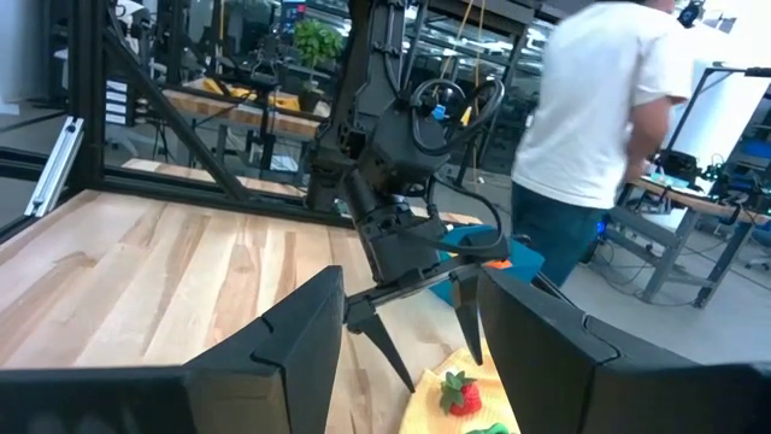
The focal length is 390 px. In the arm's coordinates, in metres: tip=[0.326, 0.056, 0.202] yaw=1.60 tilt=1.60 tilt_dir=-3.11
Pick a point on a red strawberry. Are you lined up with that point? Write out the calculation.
Red strawberry: at (459, 394)
Where the gripper would land if lowered vertically: below the picture
Gap right in the picture ~ 0.102 m
Gap up in the picture ~ 0.177 m
Picture right, in the arm's axes = (cos(yaw), sin(yaw)) = (cos(1.60), sin(1.60)) = (-0.029, 1.000)
Picture up, in the arm's axes = (-sin(yaw), cos(yaw)) = (-1.000, -0.029)
Move = gap right * picture right + gap up * picture up = 0.102 * (-0.029, 1.000) + 0.177 * (-1.000, -0.029) = (-0.180, 0.097) m
Target = tip + move = (0.326, 0.056) + (-0.180, 0.097) = (0.146, 0.153) m
Length of the move = sqrt((-0.180)**2 + 0.097**2) = 0.204 m
Lined up (within 0.02 m)? 0.204 >= 0.02, so no
